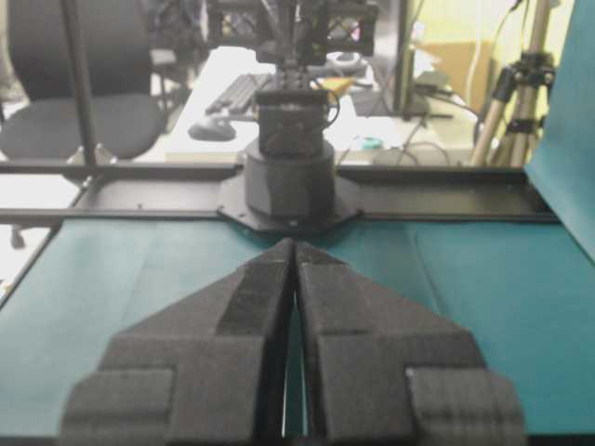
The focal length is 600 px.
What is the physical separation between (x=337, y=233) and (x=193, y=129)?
0.663 metres

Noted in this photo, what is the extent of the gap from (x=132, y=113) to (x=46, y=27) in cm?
35.8

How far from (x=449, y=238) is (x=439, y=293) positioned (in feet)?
0.409

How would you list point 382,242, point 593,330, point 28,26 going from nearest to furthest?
point 593,330
point 382,242
point 28,26

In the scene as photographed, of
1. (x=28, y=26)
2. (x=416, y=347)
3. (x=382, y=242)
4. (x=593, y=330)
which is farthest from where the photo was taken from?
(x=28, y=26)

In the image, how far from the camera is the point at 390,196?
2.763 ft

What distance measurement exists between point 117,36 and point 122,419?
1.885 meters

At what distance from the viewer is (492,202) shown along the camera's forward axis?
0.845m

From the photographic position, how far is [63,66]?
1.821 m

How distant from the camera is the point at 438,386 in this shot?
74 mm

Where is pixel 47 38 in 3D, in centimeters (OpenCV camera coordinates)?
(-72.1, -56.7, 176.9)

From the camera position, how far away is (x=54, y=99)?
6.198ft

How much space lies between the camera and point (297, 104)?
0.680 metres

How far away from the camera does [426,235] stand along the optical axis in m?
0.751

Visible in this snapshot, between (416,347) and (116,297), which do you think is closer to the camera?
(416,347)

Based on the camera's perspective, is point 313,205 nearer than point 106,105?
Yes

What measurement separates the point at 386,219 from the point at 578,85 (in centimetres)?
28.7

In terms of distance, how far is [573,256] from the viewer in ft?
2.381

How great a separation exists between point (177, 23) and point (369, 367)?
3.142 metres

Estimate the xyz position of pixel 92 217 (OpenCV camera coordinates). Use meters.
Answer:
(-0.245, -0.017, 0.737)

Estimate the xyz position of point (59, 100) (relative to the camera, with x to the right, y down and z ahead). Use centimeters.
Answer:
(-73.1, -40.8, 188.0)

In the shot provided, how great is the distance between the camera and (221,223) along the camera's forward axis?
74.5 centimetres

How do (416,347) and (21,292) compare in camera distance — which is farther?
(21,292)
